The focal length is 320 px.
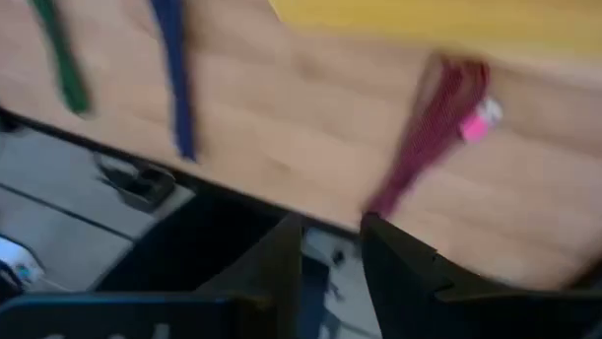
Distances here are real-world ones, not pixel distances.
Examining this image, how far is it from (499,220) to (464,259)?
0.058 meters

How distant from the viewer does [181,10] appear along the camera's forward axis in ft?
0.778

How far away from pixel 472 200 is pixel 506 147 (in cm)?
5.3

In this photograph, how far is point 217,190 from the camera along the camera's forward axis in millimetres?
353

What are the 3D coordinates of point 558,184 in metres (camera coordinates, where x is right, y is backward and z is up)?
(0.184, -0.223, -0.011)

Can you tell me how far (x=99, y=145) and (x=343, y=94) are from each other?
0.997ft

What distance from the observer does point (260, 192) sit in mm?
333

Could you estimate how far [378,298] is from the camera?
87 mm

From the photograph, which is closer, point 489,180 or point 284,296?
point 284,296

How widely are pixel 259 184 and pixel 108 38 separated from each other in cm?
18.6

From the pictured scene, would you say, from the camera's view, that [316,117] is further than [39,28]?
No

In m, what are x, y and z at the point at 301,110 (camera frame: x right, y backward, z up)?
(0.001, -0.256, 0.047)

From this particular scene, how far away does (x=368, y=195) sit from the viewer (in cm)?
28.7

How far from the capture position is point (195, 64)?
262 mm

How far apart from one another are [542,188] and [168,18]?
306 mm

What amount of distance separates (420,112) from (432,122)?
0.035ft

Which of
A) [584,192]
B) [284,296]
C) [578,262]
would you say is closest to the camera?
[284,296]

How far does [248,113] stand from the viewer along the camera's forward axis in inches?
10.82

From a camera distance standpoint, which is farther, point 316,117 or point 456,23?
point 316,117

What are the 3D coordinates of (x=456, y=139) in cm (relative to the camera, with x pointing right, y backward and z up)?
(11.0, -22.2, 2.1)

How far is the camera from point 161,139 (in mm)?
333

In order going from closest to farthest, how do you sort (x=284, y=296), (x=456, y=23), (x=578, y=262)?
(x=284, y=296)
(x=456, y=23)
(x=578, y=262)

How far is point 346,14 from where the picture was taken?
0.202 m
